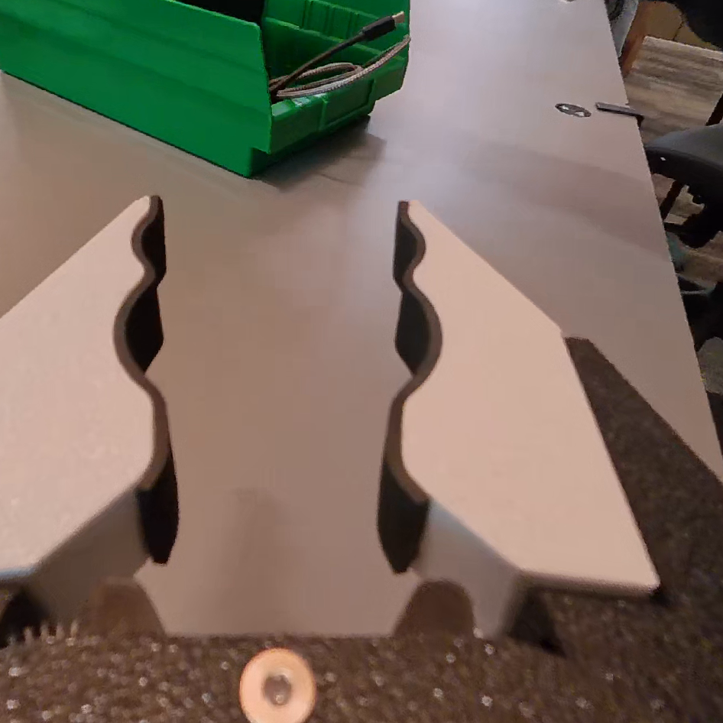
**Question:** Which has the larger distance to the camera, the point at (555, 202) or the point at (340, 389)? Reply in plain English.
**Answer:** Of the point at (555, 202) and the point at (340, 389), the one with the larger depth is the point at (555, 202).

**Question:** In terms of distance to the camera, which is greater: the point at (487, 478) or the point at (700, 403)? Reply in plain English.
**Answer:** Between the point at (700, 403) and the point at (487, 478), the one that lies farther from the camera is the point at (700, 403).

**Question:** I'd like the distance from the camera to the point at (519, 59). Reply in plain English.
**Answer:** The distance from the camera to the point at (519, 59) comes out to 0.767 m.

**Question:** Is the gap between the camera and the point at (235, 491) smaller than 0.09 m? (Y/N)
**Answer:** N

**Question:** depth from camera for the point at (482, 438)
Reply in plain English.
**Answer:** The camera is separated from the point at (482, 438) by 0.082 m.

